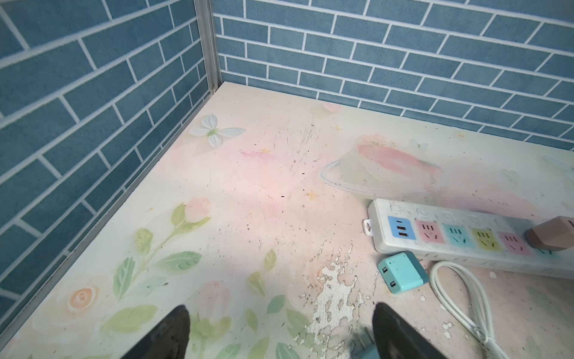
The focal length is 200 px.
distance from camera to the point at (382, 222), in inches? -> Depth: 11.8 in.
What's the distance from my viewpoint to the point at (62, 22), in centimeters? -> Depth: 24.7 cm.
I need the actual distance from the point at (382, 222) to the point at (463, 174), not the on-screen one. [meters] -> About 0.282 m apart.
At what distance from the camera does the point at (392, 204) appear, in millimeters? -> Roughly 319 mm from the viewpoint.
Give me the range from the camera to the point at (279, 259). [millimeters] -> I'd estimate 282 mm.
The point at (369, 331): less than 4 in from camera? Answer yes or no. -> No.
